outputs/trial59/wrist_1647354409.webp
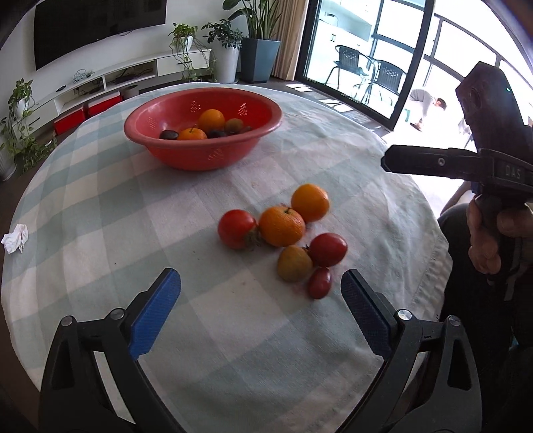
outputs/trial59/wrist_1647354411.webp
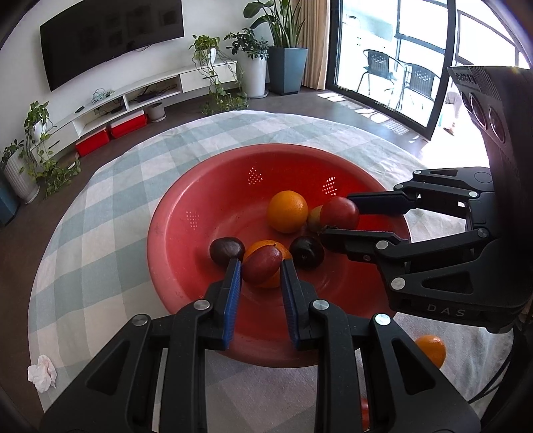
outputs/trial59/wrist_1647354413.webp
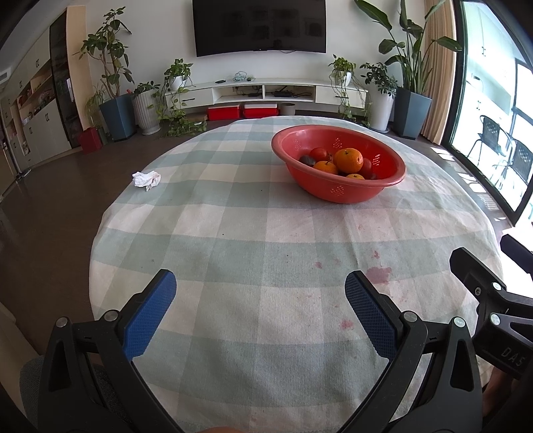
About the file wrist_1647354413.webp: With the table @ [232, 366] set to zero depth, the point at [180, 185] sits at 17.4 centimeters.
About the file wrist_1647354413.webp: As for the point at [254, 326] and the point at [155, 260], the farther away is the point at [155, 260].
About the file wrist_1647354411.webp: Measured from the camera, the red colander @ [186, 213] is 16.5 centimeters away.
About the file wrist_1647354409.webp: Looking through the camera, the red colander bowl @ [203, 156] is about 18.9 centimeters away.
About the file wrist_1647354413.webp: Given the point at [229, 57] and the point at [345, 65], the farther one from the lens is the point at [229, 57].
